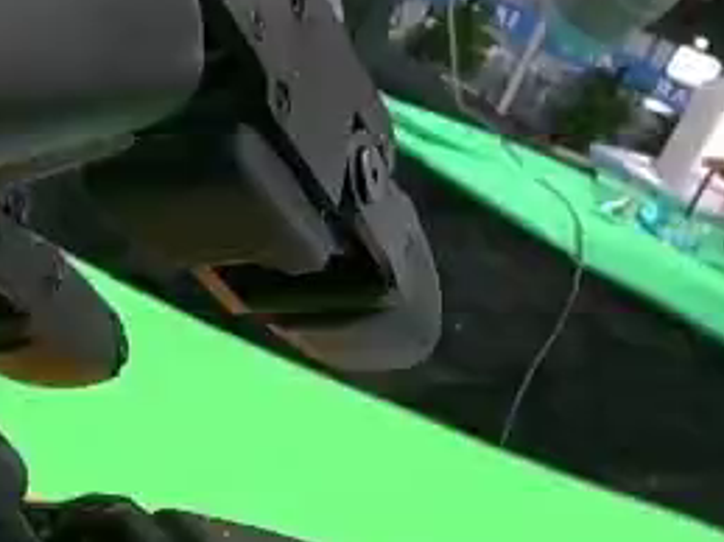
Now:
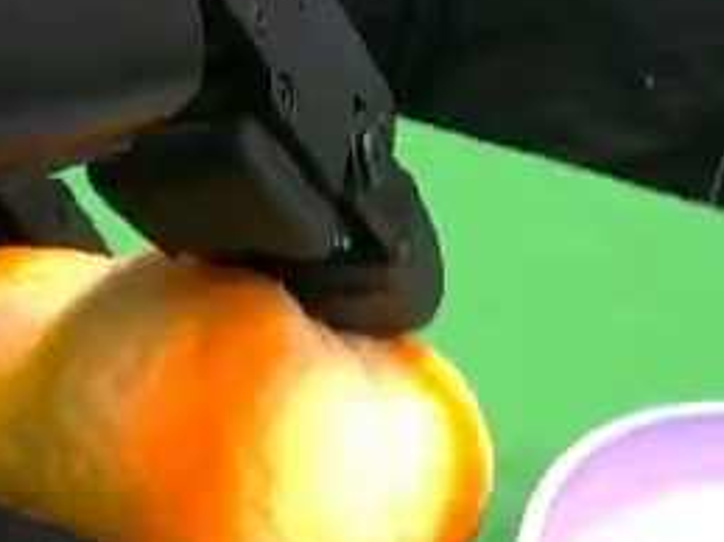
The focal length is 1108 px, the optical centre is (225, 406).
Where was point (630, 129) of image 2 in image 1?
[438, 364]
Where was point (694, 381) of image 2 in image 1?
out of view
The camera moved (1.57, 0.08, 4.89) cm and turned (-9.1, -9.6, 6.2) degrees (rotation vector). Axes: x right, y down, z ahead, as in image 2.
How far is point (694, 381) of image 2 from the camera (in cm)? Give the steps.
In image 1: out of view, so can't triangulate
Estimated depth: about 30.2 cm
